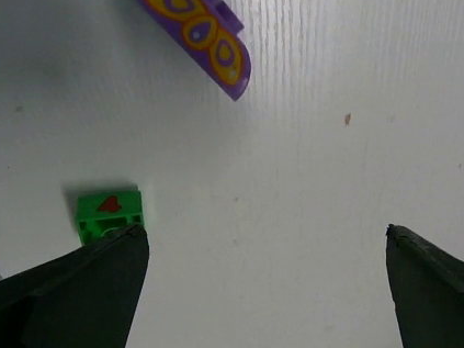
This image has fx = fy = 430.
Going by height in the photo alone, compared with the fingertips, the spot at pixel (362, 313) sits lower.
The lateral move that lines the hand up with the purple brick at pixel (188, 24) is 3.0 centimeters to the left.
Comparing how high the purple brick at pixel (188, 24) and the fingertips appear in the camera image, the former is higher.
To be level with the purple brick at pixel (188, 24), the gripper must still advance 6.7 centimeters.
